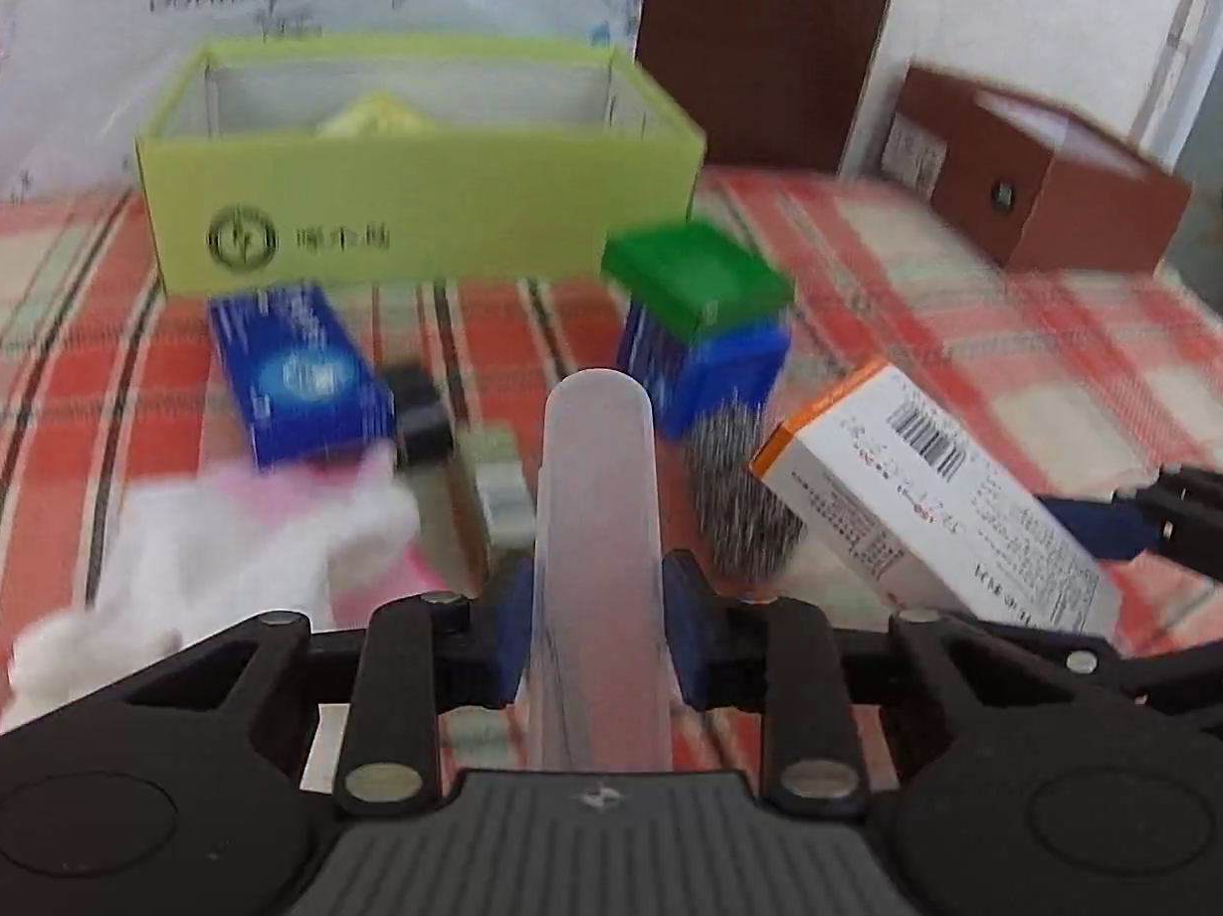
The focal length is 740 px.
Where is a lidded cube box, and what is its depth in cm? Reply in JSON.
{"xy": [699, 331], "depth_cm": 28.5}
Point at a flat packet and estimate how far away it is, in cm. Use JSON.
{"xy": [297, 369], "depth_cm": 27.5}
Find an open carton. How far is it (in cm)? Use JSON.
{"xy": [421, 202], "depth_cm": 34.1}
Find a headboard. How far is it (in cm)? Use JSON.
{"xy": [760, 11], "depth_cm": 49.2}
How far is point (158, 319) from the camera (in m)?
0.32
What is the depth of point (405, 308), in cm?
36.0
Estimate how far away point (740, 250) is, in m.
0.32
